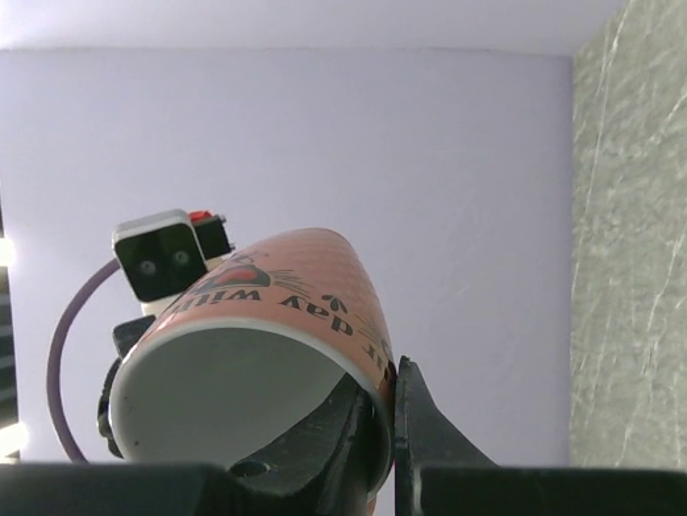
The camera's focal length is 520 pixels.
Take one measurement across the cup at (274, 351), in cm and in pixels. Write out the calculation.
True span: about 5.7 cm
Endpoints: (146, 332), (393, 370)
Span in pixels = sqrt((393 - 146)^2 + (370 - 332)^2) = 250 px
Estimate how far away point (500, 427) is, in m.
0.835
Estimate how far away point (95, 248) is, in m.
0.779
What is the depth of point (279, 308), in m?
0.113
